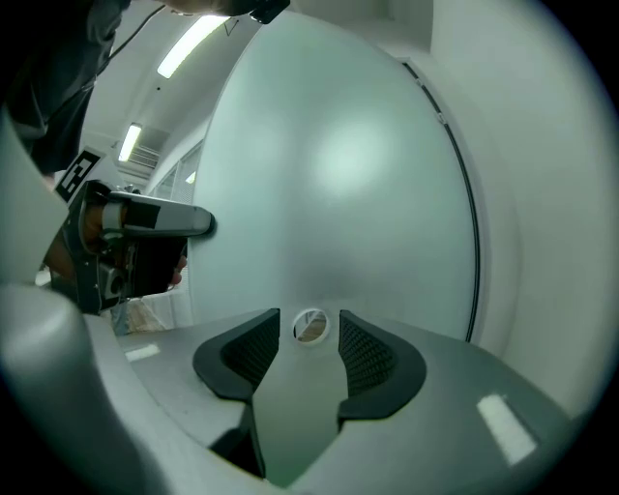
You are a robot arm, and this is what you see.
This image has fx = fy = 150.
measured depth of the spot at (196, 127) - 1231 millimeters
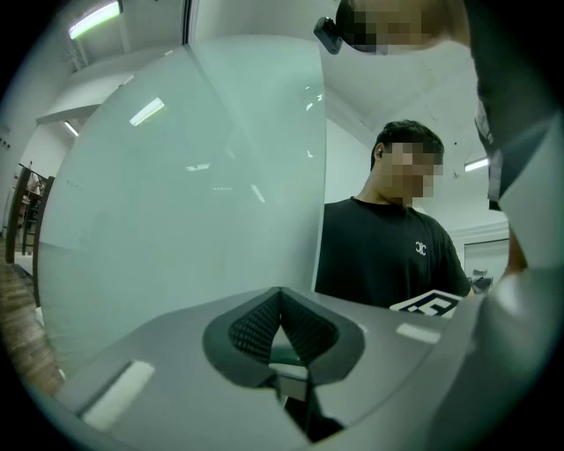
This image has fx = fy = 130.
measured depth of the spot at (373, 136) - 1385 millimeters
